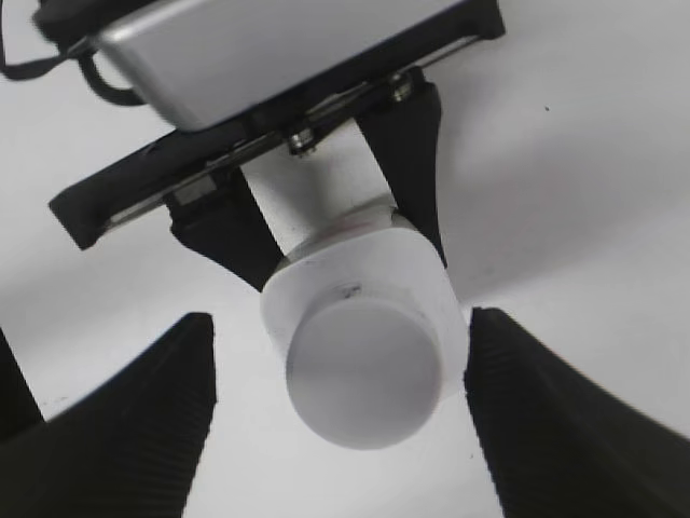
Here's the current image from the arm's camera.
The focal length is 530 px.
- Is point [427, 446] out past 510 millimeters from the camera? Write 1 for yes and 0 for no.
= 0
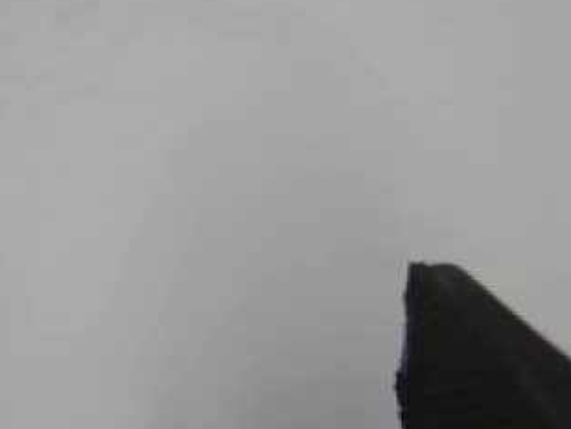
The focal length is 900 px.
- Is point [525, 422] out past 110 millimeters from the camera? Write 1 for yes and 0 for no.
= 0
